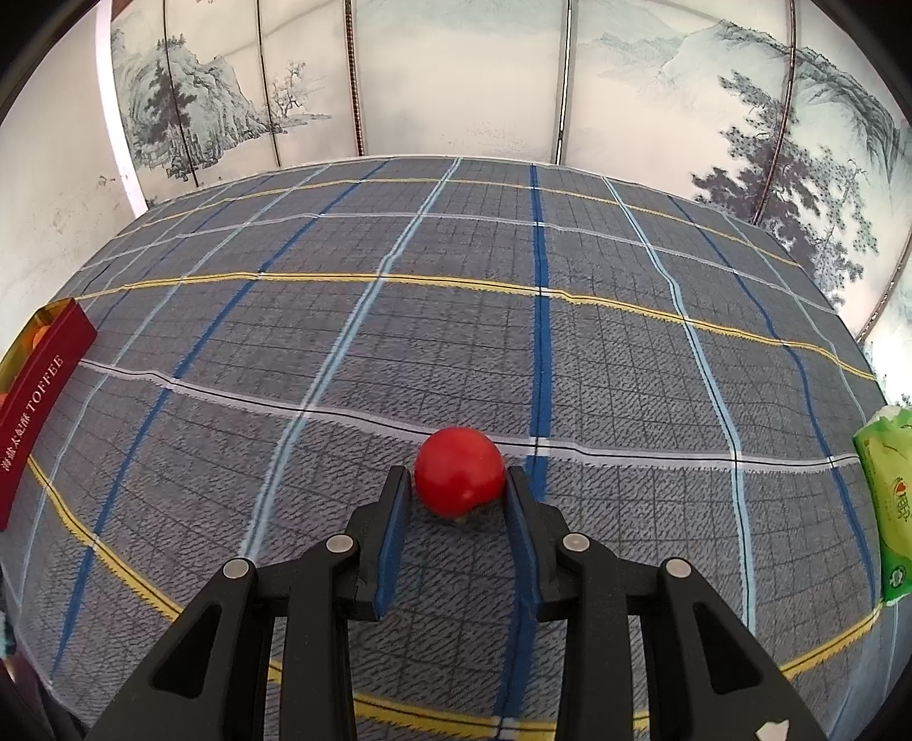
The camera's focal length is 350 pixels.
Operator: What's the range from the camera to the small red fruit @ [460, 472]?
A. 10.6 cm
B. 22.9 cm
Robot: A
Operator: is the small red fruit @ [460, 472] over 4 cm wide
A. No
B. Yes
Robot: A
